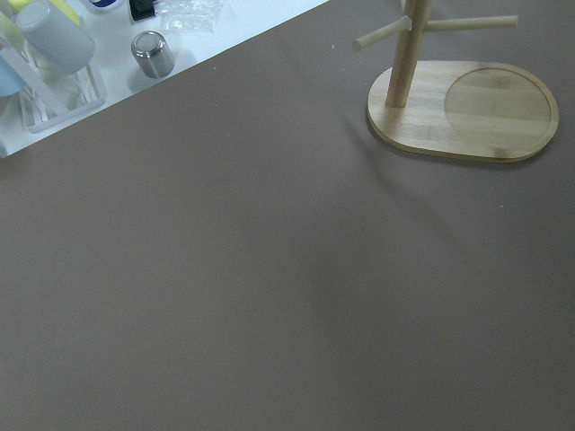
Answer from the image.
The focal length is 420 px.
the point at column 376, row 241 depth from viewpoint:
452 mm
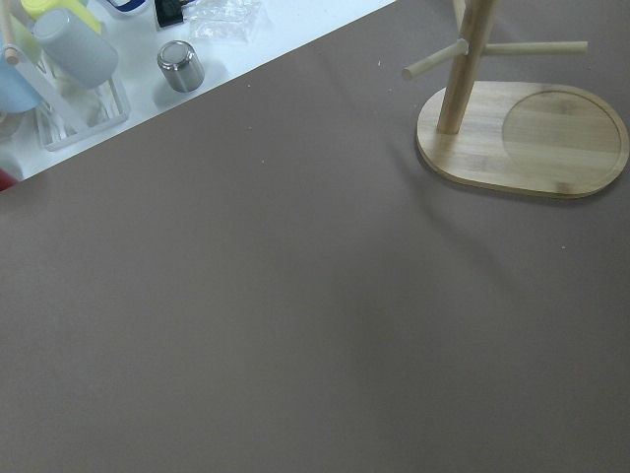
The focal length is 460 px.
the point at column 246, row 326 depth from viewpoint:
453 mm
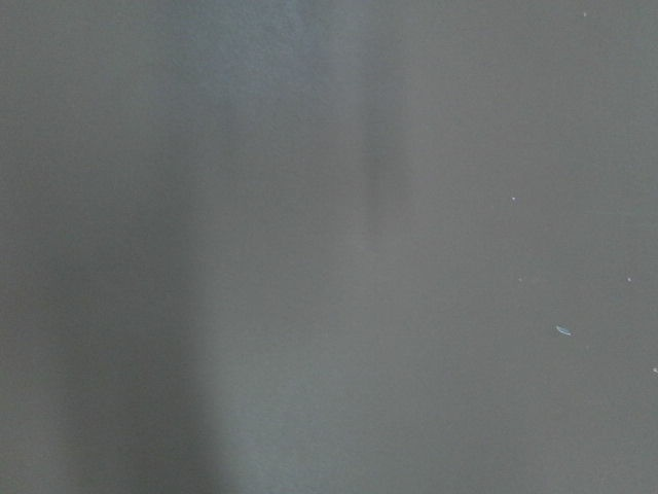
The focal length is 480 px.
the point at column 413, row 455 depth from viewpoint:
359 mm
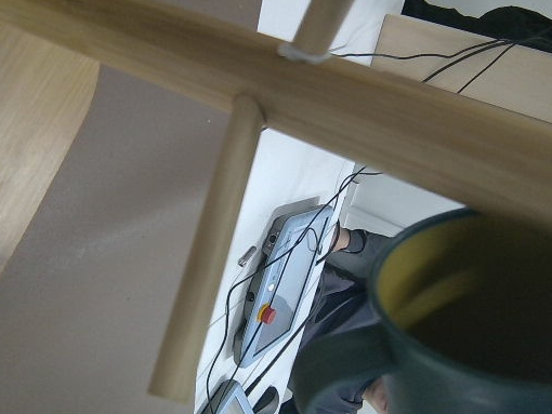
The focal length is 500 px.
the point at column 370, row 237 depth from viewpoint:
1599 mm
